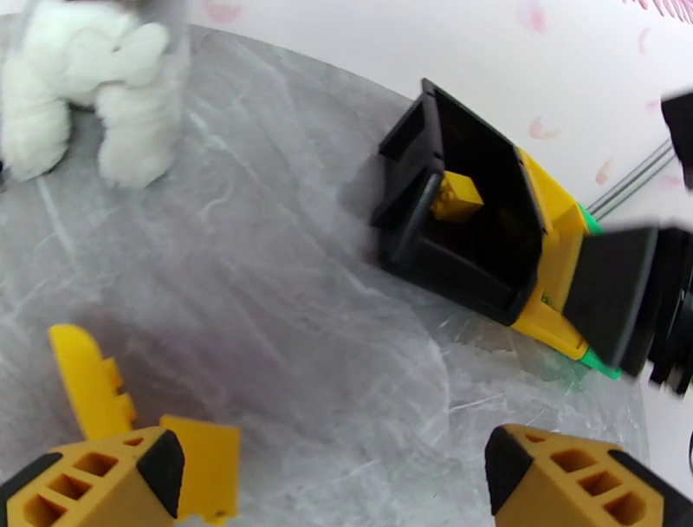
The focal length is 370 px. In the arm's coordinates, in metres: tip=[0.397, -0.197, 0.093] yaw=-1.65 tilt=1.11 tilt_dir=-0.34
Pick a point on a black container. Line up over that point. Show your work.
Black container: pixel (438, 260)
Spot straight below the gripper: (257, 458)
Error right in the image ≈ 0.093 m
Error up in the image ≈ 0.117 m
Image right, in the arm's axes = (cos(yaw), sin(yaw)) = (cos(-1.65), sin(-1.65)) = (-0.079, -0.997)
Image up, in the arm's axes = (-sin(yaw), cos(yaw)) = (0.997, -0.079)
Move = error right × image right + error up × image up = 0.093 × (-0.079, -0.997) + 0.117 × (0.997, -0.079) = (0.109, -0.102) m
Goal = tip + move = (0.397, -0.197) + (0.109, -0.102) = (0.506, -0.299) m
Length of the move = √(0.109² + (-0.102)²) = 0.149 m
Lined up to begin with (within 0.02 m)? 0.149 ≥ 0.02, so no
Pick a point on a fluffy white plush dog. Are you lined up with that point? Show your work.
Fluffy white plush dog: pixel (92, 54)
Spot straight below the gripper: (257, 458)
Error right in the image ≈ -0.130 m
Error up in the image ≈ 0.137 m
Image right, in the arm's axes = (cos(yaw), sin(yaw)) = (cos(-1.65), sin(-1.65)) = (-0.079, -0.997)
Image up, in the arm's axes = (-sin(yaw), cos(yaw)) = (0.997, -0.079)
Move = error right × image right + error up × image up = -0.130 × (-0.079, -0.997) + 0.137 × (0.997, -0.079) = (0.147, 0.119) m
Goal = tip + move = (0.397, -0.197) + (0.147, 0.119) = (0.544, -0.078) m
Length of the move = √(0.147² + 0.119²) = 0.189 m
Lined up (within 0.02 m)? 0.189 ≥ 0.02, so no
